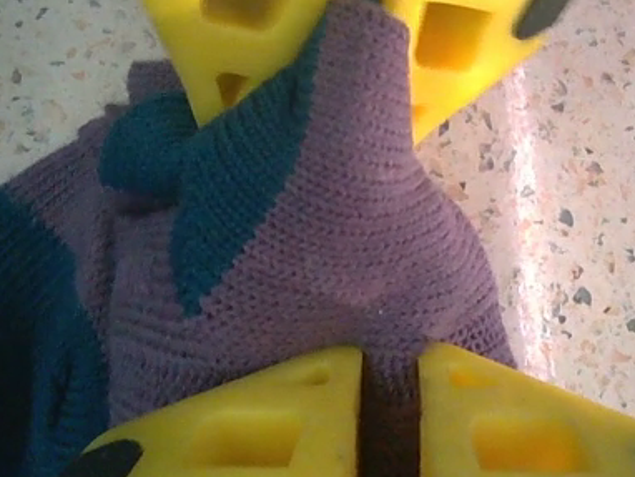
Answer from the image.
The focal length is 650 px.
**What lateral offset do the fingertips have to make up to be aligned with the bundled sock?**
28mm left

**In image space from the wrist cam, does the gripper go up or down toward the bundled sock?**
Up

